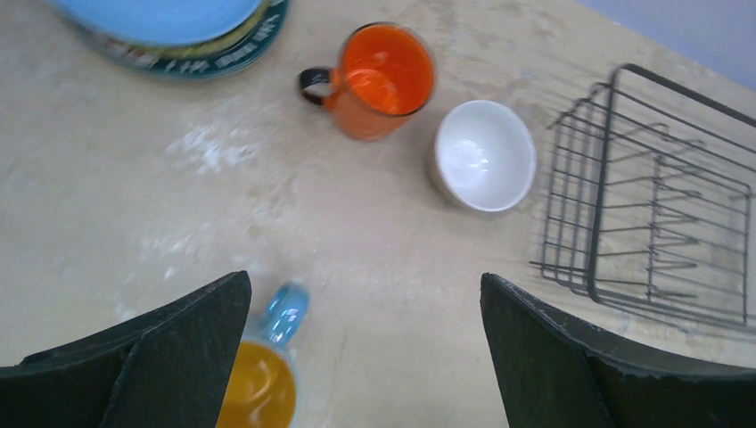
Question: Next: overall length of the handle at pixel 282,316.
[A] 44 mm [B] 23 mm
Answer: [A]

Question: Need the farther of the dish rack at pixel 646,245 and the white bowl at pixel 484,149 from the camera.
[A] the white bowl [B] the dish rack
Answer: [B]

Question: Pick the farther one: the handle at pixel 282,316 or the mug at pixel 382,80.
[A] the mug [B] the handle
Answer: [A]

